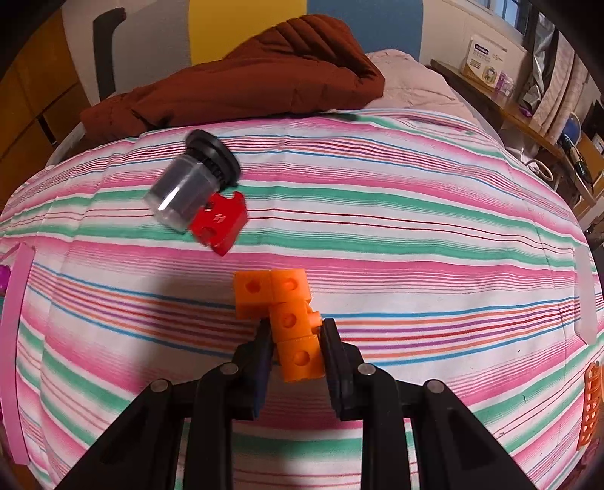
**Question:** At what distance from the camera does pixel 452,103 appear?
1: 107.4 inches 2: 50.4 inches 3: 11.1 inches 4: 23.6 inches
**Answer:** 3

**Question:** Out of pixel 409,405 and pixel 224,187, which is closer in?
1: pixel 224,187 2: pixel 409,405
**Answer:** 2

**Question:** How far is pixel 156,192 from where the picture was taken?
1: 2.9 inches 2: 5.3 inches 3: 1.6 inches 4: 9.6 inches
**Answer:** 2

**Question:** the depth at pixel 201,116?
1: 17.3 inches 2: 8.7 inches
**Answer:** 2

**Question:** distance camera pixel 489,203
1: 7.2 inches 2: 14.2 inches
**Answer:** 1

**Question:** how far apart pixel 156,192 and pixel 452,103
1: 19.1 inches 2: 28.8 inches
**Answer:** 1

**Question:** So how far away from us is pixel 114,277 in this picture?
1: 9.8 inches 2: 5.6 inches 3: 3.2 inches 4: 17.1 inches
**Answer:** 2

